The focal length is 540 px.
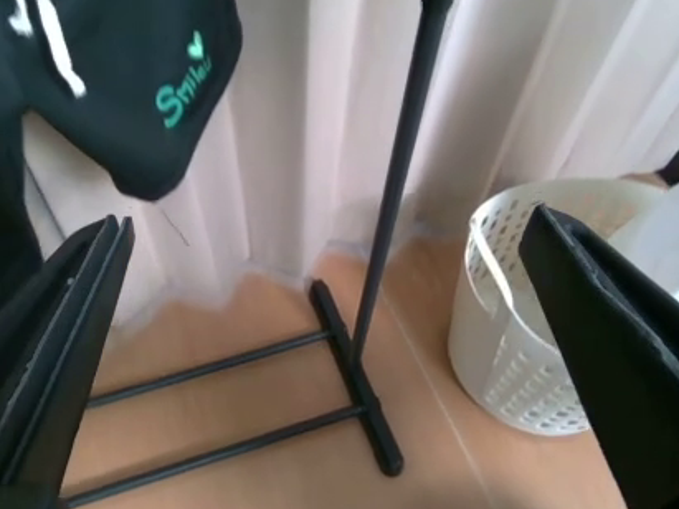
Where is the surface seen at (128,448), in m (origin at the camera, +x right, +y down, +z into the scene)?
(-0.381, 0.350, 0.941)

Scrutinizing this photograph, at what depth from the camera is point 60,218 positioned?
29.56 inches

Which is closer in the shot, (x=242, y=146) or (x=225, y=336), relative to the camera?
(x=242, y=146)

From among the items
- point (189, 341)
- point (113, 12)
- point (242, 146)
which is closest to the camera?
point (113, 12)

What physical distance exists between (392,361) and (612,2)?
0.718 meters

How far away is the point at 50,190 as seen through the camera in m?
0.709

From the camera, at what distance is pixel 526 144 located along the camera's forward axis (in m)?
1.136

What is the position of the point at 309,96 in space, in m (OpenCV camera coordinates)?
(-0.044, -0.227, 0.780)

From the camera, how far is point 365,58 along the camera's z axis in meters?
0.851

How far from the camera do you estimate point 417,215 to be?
4.094 feet

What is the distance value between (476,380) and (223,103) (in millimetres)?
635

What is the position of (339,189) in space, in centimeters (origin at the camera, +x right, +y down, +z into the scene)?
(-0.2, -13.1, 109.7)

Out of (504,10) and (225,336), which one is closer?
(504,10)

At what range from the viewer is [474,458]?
99.3cm

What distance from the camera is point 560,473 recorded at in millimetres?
992

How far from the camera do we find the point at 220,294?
1.100 meters

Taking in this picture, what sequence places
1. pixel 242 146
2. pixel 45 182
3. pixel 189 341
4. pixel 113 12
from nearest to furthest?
pixel 113 12 → pixel 45 182 → pixel 242 146 → pixel 189 341

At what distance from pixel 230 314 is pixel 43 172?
530 mm

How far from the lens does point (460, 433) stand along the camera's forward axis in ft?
3.342

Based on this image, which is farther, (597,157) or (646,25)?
(597,157)

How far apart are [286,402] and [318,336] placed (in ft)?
0.480

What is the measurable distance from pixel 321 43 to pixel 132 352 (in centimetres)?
69.8

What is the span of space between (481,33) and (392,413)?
0.672m
